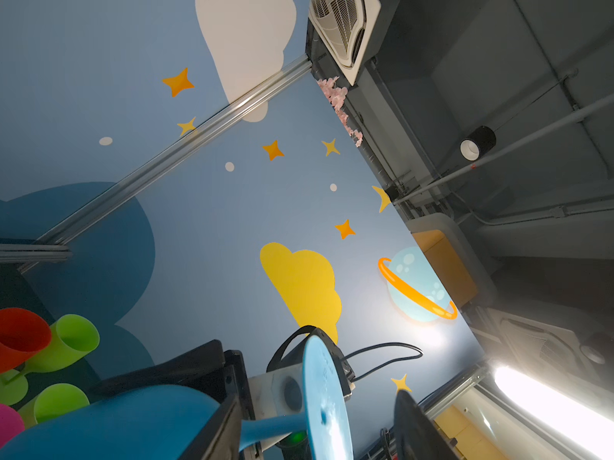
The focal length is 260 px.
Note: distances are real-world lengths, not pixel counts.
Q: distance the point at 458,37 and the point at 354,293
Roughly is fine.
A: 2.8 m
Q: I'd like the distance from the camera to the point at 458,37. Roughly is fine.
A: 2.5 m
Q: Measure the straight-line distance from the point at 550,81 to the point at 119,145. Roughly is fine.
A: 2.8 m
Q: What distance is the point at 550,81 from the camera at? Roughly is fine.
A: 2.0 m
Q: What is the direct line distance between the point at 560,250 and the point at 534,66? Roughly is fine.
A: 1.3 m
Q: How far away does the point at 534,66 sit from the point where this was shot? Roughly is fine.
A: 2.1 m
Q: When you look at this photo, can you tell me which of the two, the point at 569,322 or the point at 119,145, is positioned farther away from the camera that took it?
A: the point at 569,322
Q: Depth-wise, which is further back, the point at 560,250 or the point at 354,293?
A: the point at 560,250
